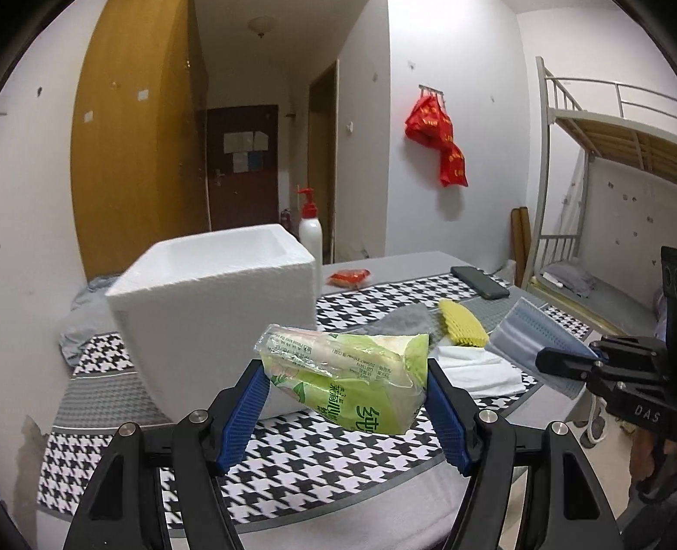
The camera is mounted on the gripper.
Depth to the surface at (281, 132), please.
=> Estimated at 3456 mm.
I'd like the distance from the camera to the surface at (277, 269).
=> Estimated at 192 mm.
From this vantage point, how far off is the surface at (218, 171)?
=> 3333 mm, roughly.
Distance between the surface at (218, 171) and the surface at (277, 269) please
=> That's roughly 3848 mm.
